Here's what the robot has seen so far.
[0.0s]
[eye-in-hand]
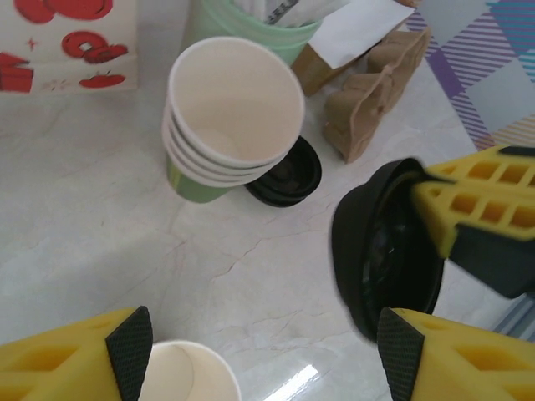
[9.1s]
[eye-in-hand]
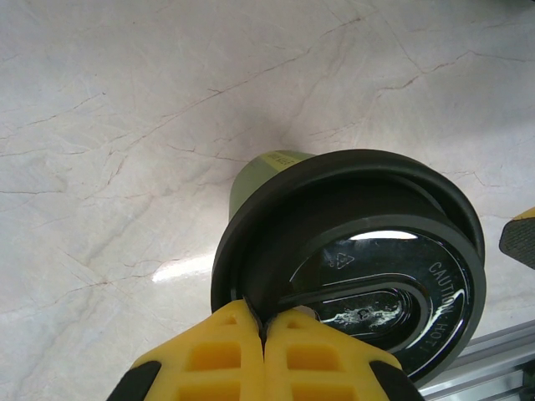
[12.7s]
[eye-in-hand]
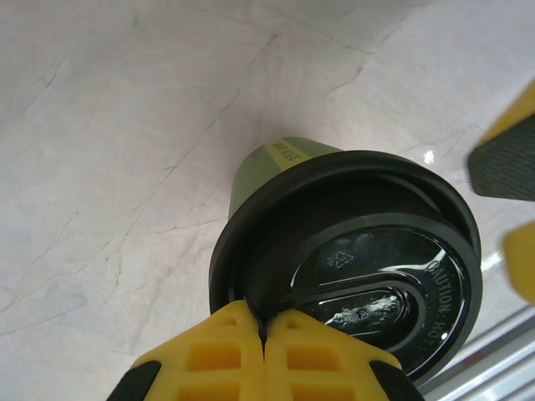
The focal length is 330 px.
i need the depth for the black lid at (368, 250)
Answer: Approx. 8.5 cm
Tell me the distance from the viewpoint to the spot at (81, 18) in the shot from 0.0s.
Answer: Approx. 23.7 cm
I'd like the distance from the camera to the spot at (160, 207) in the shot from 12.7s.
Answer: Approx. 20.7 cm
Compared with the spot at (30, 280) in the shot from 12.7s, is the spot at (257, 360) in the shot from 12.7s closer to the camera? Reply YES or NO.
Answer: YES
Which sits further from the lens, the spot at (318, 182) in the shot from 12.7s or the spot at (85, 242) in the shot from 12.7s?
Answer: The spot at (85, 242) in the shot from 12.7s
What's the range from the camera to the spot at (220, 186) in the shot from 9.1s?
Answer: Approx. 21.7 cm
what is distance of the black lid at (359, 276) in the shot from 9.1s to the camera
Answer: Approx. 8.8 cm
